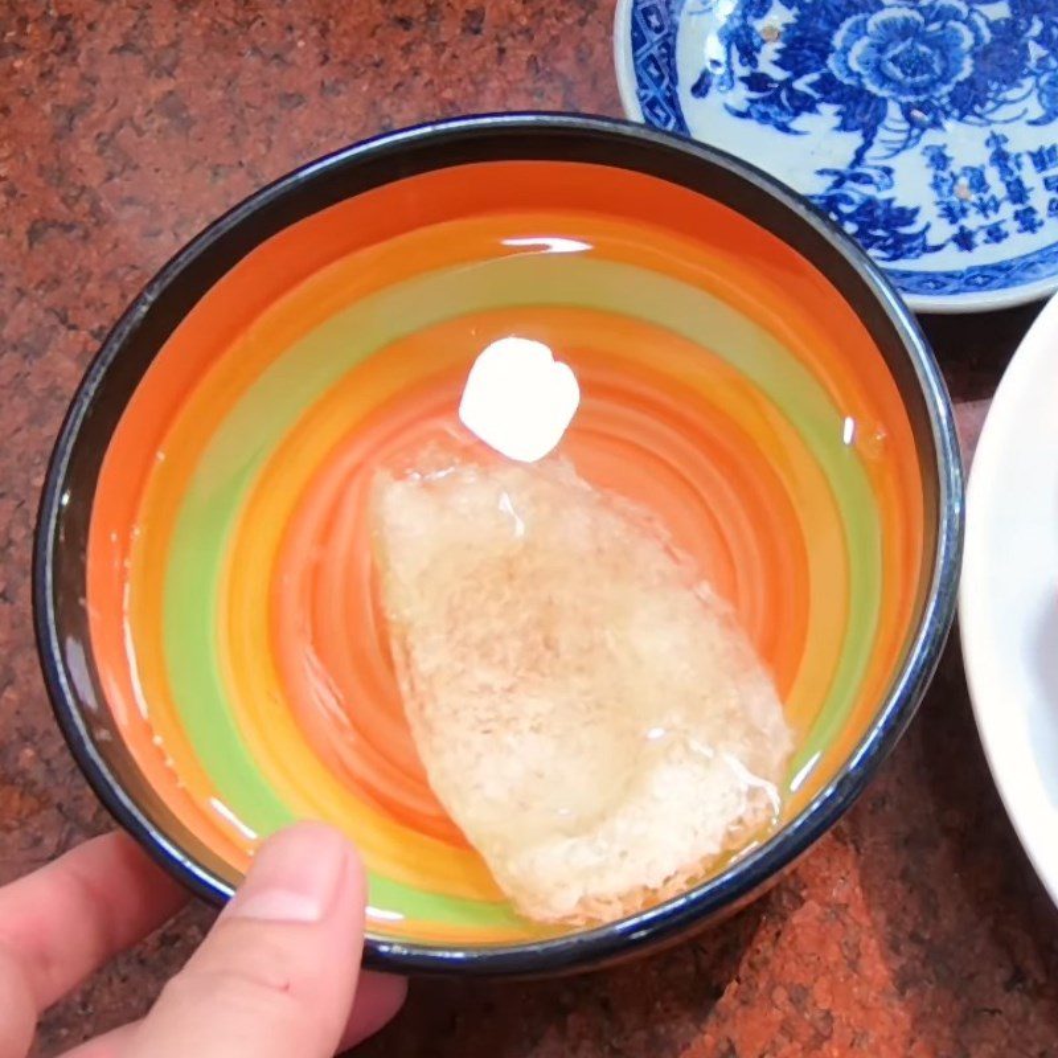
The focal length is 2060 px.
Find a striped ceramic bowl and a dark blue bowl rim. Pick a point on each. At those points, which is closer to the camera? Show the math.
Striped ceramic bowl: at (380, 366), depth ≈ 29.3 cm
Dark blue bowl rim: at (714, 886), depth ≈ 22.4 cm
Compare the depths: 22.4 < 29.3
Closer: dark blue bowl rim
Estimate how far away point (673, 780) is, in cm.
25.4
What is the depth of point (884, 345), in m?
0.252
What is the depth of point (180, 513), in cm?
27.9
